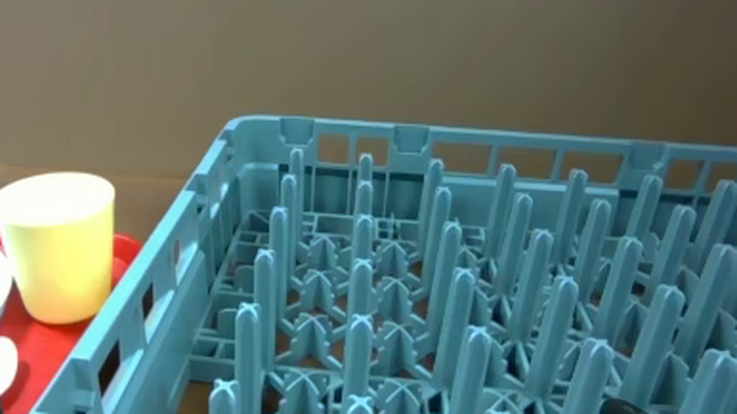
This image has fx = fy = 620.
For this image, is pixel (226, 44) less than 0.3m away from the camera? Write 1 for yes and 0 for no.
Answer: 0
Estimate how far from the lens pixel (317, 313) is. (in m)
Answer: 0.405m
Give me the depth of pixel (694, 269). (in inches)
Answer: 18.8in
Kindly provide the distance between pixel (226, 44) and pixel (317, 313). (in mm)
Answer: 294mm
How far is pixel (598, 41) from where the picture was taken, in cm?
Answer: 56.7cm
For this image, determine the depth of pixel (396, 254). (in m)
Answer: 0.462m
